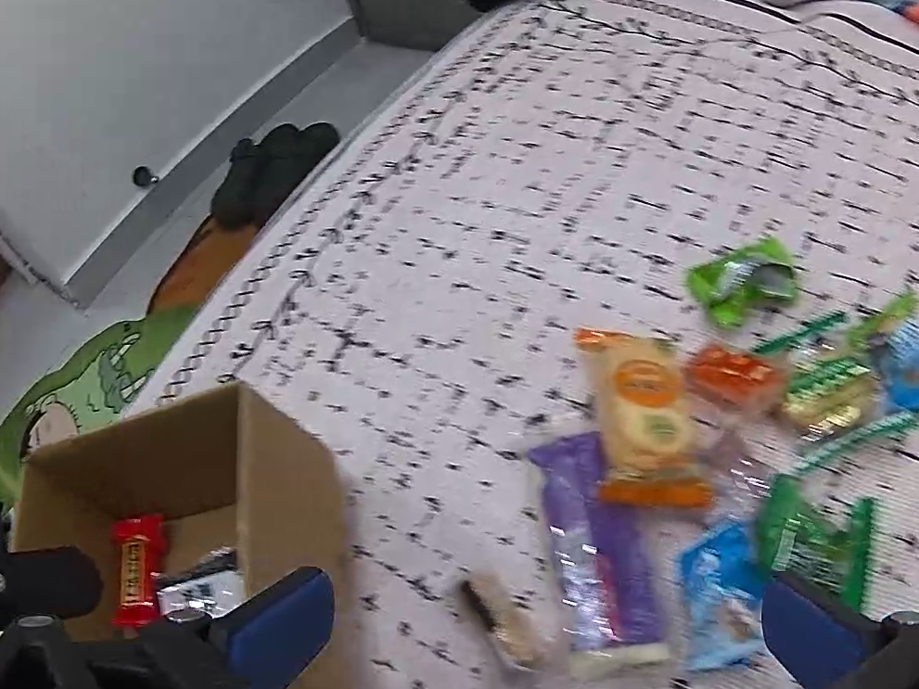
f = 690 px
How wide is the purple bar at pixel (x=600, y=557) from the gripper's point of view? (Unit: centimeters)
~4.0 cm.
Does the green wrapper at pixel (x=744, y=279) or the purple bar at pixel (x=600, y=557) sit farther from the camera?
The green wrapper.
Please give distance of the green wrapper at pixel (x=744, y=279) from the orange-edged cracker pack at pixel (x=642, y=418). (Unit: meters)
~0.099 m.
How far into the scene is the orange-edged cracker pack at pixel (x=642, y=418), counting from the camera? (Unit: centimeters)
~29.5 cm.
